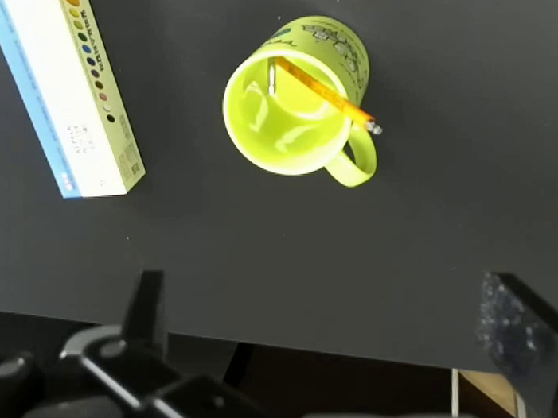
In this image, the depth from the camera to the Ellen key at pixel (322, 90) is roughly 383 mm.
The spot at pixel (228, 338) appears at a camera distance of 649 mm.
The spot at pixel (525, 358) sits 143 mm from the camera.
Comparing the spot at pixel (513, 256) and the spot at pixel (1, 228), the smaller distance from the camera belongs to the spot at pixel (513, 256).
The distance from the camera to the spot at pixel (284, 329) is 620 mm.
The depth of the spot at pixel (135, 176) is 539 mm.
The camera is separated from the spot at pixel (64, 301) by 691 mm.
